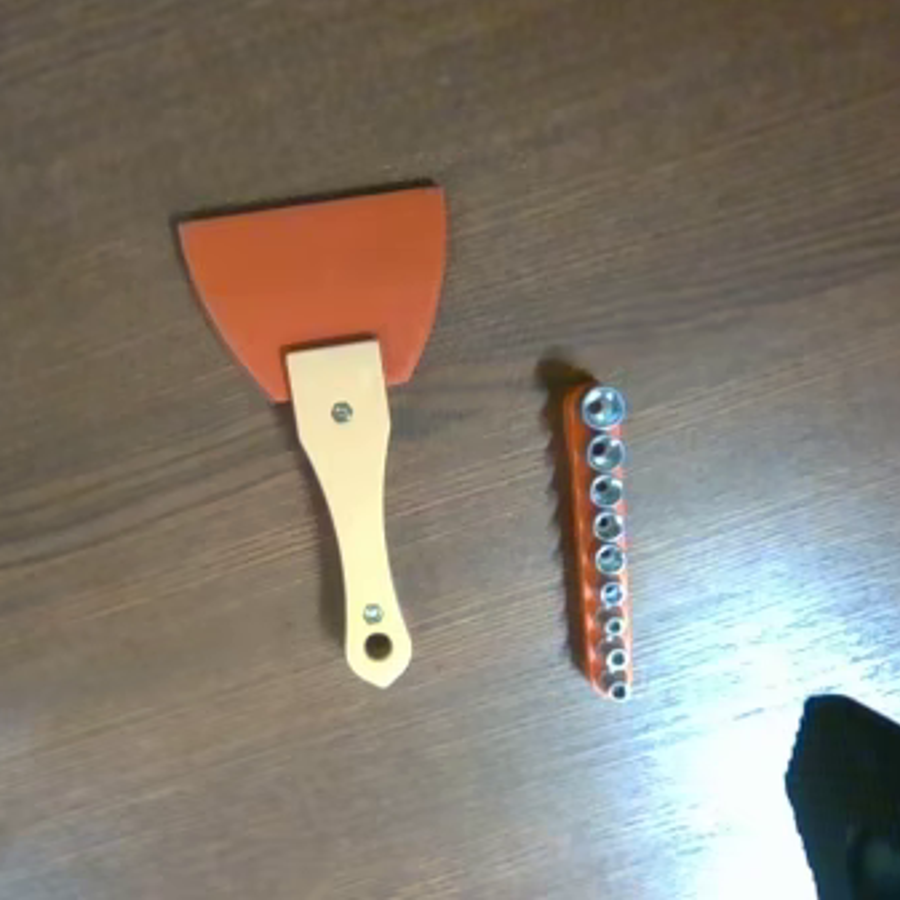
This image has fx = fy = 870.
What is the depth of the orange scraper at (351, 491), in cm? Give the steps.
Actual size ≈ 18.2 cm
Edges: (310, 204), (380, 685)
Size in pixels = √((380 - 310)² + (685 - 204)²) = 486 px
Depth = focal length · actual size / size in pixels = 870 · 18.2 / 486 = 32.6 cm
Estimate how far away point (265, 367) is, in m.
0.320
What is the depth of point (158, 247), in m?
0.326
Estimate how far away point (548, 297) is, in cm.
33.1
